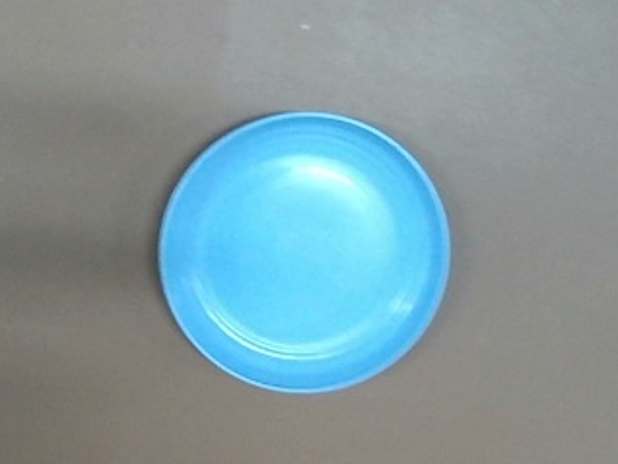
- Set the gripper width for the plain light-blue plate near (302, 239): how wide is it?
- 0.20 metres
